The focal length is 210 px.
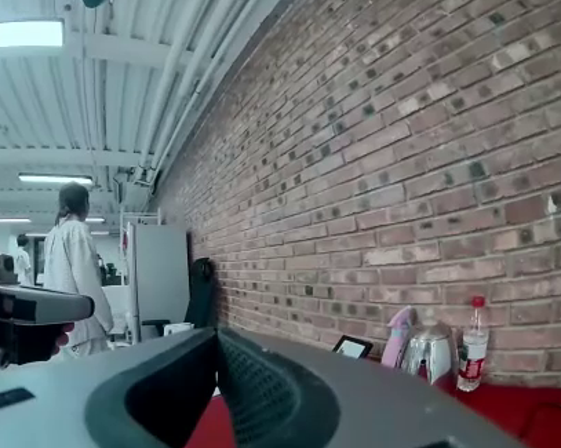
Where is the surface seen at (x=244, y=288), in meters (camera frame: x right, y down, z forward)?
(-0.199, 0.382, 1.184)

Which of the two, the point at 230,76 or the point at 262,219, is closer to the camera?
the point at 262,219

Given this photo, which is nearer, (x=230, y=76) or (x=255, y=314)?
(x=255, y=314)

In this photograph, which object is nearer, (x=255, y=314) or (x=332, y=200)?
(x=332, y=200)

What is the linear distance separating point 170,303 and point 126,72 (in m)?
2.17

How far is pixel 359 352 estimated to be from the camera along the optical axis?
573mm

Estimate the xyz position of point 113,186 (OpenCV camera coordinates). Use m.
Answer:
(-2.934, -0.715, 2.923)

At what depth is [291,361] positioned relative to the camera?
70 millimetres

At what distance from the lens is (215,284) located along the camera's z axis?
57.87 inches

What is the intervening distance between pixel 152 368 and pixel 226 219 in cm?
134.2

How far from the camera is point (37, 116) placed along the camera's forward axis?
1149mm

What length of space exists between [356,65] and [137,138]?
2741mm

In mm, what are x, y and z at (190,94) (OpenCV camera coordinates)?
(-707, -1140, 1519)

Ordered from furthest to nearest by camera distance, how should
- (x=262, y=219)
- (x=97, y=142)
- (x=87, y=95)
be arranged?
(x=97, y=142), (x=87, y=95), (x=262, y=219)

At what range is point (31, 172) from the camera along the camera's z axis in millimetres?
1773

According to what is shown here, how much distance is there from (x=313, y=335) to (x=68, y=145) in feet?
11.44

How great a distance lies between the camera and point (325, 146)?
79.9 centimetres

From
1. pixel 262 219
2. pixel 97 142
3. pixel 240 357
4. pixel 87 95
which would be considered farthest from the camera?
pixel 97 142

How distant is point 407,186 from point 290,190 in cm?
47.7

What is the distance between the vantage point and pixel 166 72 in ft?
3.77

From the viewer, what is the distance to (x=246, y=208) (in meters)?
1.19

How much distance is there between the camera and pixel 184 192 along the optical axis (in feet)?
6.73

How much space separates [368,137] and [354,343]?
647 mm
